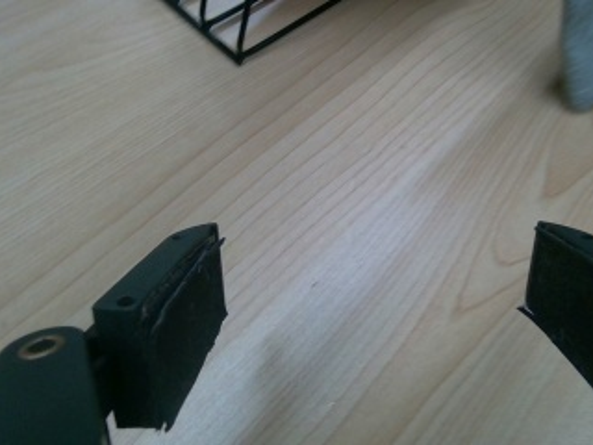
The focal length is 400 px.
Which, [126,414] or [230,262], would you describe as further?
[230,262]

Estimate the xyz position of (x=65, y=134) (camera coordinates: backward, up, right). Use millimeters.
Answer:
(-201, 42, -109)

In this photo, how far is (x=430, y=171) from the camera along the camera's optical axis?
7.13 inches

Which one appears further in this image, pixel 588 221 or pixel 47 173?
pixel 47 173

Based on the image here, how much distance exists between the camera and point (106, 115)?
20.5cm

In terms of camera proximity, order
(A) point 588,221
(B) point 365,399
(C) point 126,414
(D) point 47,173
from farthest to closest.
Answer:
1. (D) point 47,173
2. (A) point 588,221
3. (B) point 365,399
4. (C) point 126,414

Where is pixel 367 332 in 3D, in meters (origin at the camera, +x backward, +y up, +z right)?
(-0.151, -0.042, 0.028)

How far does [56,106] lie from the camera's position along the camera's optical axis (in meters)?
0.208

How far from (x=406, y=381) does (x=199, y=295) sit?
93 millimetres

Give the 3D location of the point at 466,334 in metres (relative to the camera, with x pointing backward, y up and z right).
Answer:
(-0.149, -0.043, 0.065)

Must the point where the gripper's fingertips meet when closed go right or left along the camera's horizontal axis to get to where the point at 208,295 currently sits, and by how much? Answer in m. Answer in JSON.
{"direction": "left", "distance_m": 0.039}

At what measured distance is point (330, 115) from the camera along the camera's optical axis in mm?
198

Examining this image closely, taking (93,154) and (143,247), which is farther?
(93,154)

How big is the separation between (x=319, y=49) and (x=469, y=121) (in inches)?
3.53

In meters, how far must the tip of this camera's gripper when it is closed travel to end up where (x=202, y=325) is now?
0.049

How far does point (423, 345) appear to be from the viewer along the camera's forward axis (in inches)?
5.83

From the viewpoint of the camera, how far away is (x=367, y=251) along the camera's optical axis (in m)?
0.166

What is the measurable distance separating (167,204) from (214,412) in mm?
87

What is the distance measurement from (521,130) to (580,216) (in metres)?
0.050

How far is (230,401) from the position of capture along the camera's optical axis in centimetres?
14.4

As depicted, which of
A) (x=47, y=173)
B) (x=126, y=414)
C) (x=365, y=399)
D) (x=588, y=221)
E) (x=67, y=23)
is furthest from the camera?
(x=67, y=23)

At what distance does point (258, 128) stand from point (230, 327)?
0.095 meters

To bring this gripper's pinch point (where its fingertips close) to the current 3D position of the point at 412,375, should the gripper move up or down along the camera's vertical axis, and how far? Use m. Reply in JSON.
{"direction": "down", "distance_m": 0.049}

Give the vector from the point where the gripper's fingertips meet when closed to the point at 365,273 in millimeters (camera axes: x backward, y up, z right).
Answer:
(-50, -13, 9)

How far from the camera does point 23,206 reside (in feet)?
0.604

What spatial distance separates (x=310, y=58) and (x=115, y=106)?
0.102 m

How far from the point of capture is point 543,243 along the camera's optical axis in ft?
0.290
